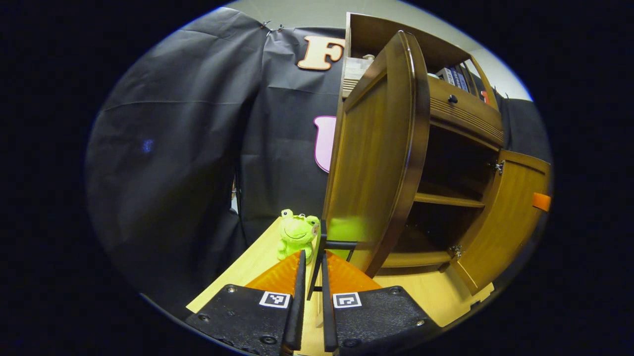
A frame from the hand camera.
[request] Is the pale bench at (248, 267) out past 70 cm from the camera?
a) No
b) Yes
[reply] a
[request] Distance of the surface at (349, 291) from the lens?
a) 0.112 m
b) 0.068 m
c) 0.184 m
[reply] b
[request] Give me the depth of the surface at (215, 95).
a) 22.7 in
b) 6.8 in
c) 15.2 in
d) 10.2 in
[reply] c
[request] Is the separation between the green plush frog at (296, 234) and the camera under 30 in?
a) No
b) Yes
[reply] b
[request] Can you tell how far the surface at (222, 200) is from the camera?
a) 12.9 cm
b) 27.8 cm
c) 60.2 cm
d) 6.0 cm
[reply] c
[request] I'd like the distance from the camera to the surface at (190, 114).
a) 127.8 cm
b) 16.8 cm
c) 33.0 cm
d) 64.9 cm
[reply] c
